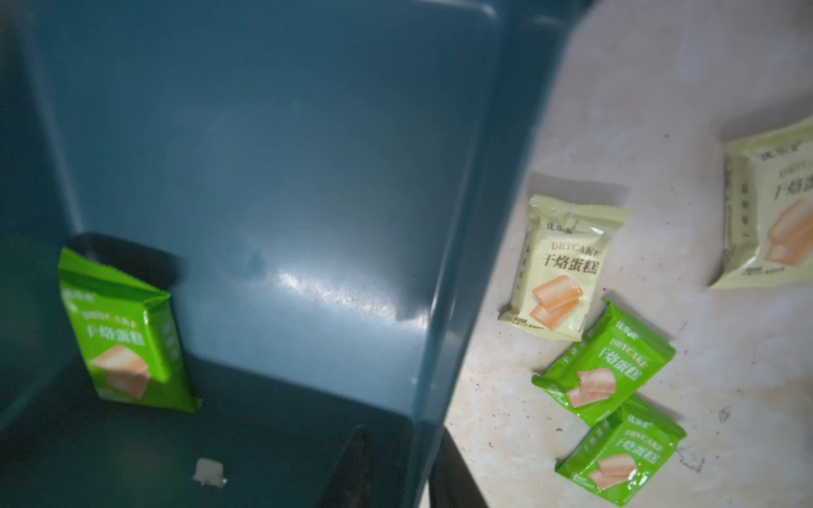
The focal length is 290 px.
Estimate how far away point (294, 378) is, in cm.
15.6
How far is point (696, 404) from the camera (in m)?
0.20
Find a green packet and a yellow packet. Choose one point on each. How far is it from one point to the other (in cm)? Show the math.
Green packet: pixel (120, 313), depth ≈ 13.4 cm
Yellow packet: pixel (571, 231), depth ≈ 16.5 cm
Difference in the image plane ≈ 23.4 cm
Depth difference = 16.5 - 13.4 = 3.1 cm
Straight-line distance = √(difference in the image plane² + depth difference²) = √(23.4² + 3.1²) = 23.6 cm
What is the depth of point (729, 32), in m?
0.14
